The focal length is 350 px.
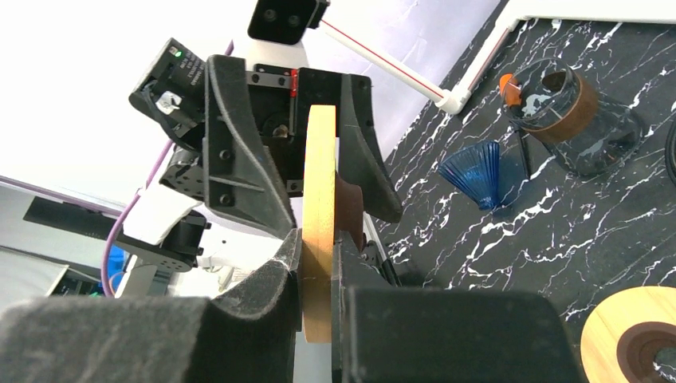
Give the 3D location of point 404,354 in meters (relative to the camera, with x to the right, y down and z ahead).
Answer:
(0.006, 0.014, 0.030)

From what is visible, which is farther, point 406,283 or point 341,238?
point 406,283

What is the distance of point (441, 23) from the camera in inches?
27.80

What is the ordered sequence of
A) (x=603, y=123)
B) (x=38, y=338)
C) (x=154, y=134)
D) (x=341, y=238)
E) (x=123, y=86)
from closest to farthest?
(x=38, y=338)
(x=341, y=238)
(x=603, y=123)
(x=123, y=86)
(x=154, y=134)

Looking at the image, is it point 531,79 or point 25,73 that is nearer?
point 531,79

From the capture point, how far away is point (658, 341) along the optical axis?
0.288 meters

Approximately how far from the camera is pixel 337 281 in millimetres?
88

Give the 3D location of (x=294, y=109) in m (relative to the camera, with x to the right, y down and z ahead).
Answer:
(-0.032, -0.063, 0.254)

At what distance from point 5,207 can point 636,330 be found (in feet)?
10.724

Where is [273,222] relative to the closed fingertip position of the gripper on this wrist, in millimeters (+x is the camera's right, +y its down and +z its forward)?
(-29, -2, 48)

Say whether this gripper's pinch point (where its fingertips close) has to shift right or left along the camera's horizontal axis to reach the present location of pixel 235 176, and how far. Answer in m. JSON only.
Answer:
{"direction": "left", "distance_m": 0.058}

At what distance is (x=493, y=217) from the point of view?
494 millimetres

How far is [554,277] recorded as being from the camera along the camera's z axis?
0.392 meters

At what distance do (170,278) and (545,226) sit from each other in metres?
0.645

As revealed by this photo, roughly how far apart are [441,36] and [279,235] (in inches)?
26.88

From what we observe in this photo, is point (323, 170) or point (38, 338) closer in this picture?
point (38, 338)

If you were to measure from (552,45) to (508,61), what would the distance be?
76 mm

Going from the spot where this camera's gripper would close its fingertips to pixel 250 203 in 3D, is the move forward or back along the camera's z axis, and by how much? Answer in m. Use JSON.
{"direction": "forward", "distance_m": 0.065}

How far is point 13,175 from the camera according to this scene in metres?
0.730

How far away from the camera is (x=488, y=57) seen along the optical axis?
0.602m

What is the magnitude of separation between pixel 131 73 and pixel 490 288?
732 mm

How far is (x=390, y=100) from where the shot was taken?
783mm

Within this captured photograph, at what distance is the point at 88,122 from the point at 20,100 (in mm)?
113

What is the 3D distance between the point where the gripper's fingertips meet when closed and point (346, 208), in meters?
0.022

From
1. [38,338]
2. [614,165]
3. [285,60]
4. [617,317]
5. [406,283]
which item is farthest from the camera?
[406,283]

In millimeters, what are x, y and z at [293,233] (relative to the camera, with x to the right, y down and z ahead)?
(-17, 15, 134)

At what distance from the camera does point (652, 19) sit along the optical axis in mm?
383
